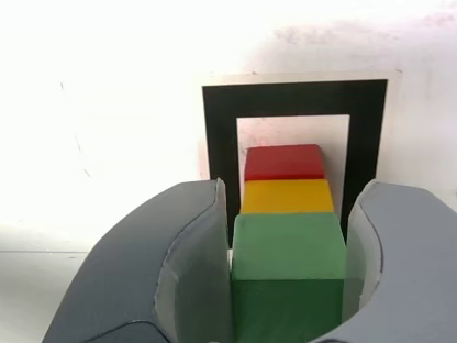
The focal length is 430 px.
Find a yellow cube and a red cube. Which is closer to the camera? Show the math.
Yellow cube: pixel (287, 196), depth: about 19.8 cm
Red cube: pixel (294, 162), depth: about 22.6 cm
Comparison: 19.8 < 22.6
Closer to the camera: yellow cube
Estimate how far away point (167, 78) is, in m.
0.231
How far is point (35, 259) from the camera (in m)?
0.306
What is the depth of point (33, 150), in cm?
26.1
